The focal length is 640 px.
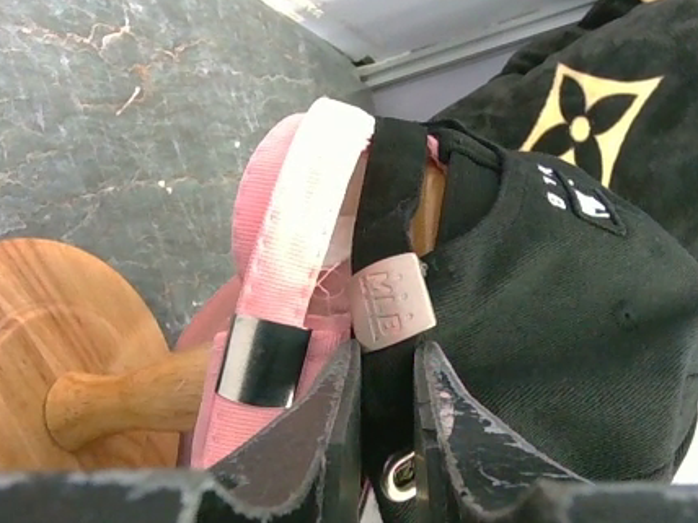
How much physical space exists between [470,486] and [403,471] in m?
0.080

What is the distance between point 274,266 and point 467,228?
0.056 m

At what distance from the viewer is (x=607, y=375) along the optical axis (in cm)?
17.0

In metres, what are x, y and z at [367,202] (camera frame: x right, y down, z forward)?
(0.005, -0.015, 0.162)

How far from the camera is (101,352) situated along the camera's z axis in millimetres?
301

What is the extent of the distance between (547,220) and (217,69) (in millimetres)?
388

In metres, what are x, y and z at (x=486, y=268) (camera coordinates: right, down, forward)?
(0.038, 0.002, 0.171)

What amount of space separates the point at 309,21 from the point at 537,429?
625 millimetres

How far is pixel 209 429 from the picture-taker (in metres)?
0.155

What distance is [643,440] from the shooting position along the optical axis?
0.553 ft

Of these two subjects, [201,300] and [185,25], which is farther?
[185,25]

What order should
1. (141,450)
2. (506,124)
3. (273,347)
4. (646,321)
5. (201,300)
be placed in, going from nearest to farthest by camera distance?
(273,347)
(646,321)
(141,450)
(201,300)
(506,124)

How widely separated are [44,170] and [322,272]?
230 millimetres

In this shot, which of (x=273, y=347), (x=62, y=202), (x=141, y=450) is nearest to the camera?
(x=273, y=347)

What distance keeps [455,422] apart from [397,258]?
0.219ft

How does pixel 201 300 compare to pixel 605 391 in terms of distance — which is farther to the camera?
pixel 201 300

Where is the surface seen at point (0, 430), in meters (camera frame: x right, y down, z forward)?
(-0.132, 0.064, 0.249)

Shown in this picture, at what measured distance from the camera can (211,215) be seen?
45.7 cm

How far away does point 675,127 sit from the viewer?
0.551 meters

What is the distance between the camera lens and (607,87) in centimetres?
58.1

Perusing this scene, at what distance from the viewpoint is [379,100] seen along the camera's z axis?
88.8 cm

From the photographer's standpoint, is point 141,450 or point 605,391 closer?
point 605,391

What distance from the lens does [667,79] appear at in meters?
0.555
